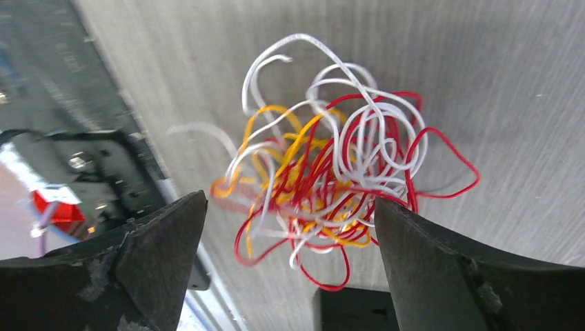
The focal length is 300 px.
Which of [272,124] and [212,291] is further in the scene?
[212,291]

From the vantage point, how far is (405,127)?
16.0cm

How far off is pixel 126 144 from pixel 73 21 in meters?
0.076

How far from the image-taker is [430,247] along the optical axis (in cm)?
8.7

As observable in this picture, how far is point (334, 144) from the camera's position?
0.158 meters

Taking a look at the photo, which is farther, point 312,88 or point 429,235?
point 312,88

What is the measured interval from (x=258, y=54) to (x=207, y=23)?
2.7 cm

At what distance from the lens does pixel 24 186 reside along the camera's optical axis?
248 mm

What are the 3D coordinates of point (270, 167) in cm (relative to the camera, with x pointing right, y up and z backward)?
(-1.5, 0.0, -19.2)

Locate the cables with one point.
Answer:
(331, 172)

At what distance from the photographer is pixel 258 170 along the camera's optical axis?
0.654 ft

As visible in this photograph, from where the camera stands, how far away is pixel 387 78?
146 mm

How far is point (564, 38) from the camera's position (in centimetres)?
12.4

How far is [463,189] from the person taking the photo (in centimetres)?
18.6

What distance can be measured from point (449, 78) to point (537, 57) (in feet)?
0.115

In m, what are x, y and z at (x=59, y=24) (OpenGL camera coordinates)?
(-0.118, 0.071, -0.149)

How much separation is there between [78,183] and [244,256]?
147 millimetres

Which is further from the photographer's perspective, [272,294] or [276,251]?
[272,294]
